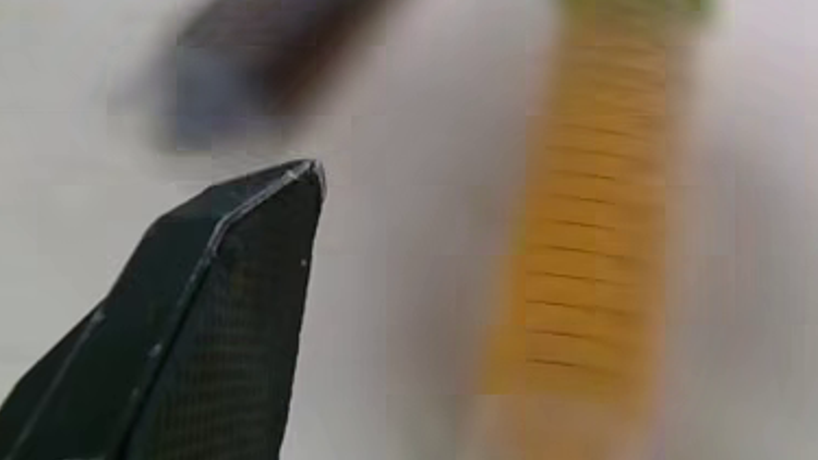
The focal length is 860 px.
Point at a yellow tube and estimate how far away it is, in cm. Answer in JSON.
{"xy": [566, 391], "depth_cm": 12.9}
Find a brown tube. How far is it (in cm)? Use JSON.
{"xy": [271, 29], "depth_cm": 16.7}
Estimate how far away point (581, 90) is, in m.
0.164
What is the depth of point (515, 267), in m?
0.143
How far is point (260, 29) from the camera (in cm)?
16.6
